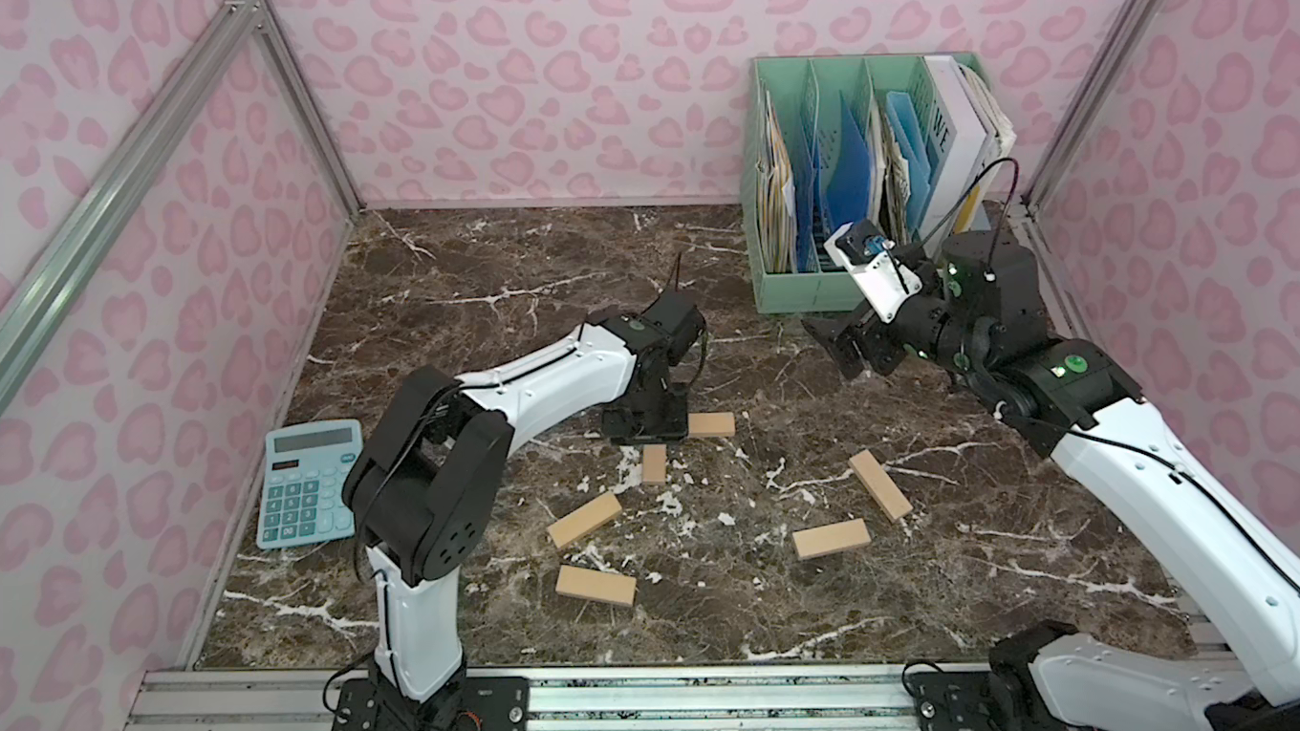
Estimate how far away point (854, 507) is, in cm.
89.6
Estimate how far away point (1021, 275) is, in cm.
54.3
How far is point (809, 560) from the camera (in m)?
0.85
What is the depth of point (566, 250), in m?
1.17
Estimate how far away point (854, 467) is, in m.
0.92
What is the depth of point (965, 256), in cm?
56.3
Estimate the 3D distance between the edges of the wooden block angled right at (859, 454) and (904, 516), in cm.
8.9
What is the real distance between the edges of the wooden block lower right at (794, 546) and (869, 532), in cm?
9.5
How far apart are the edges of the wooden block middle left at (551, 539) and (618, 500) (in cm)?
9.2
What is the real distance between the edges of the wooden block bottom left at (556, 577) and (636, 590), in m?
0.10
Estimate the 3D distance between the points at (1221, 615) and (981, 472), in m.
0.49
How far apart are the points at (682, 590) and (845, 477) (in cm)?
25.3
